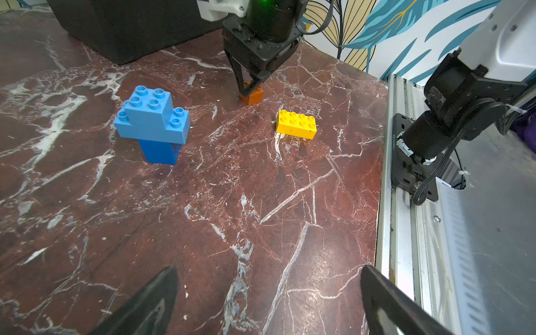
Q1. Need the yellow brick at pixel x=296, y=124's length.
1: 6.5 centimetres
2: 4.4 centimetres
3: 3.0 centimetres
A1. 1

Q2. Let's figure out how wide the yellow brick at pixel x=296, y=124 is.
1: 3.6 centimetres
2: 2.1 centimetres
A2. 1

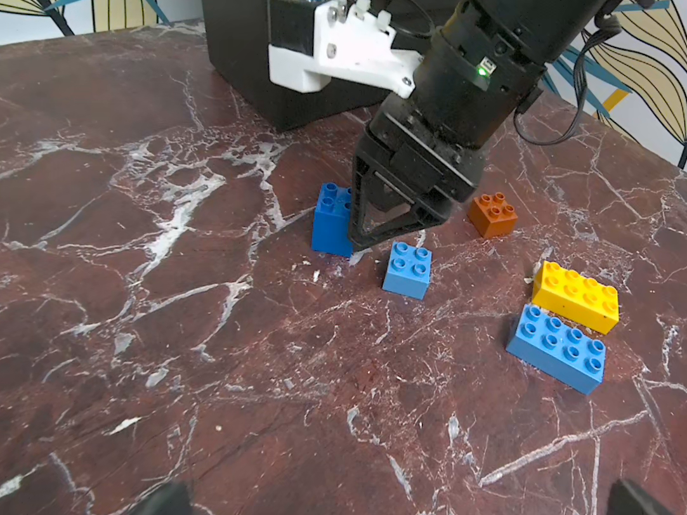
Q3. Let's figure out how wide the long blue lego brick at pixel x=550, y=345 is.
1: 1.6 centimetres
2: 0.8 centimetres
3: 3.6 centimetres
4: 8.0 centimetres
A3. 3

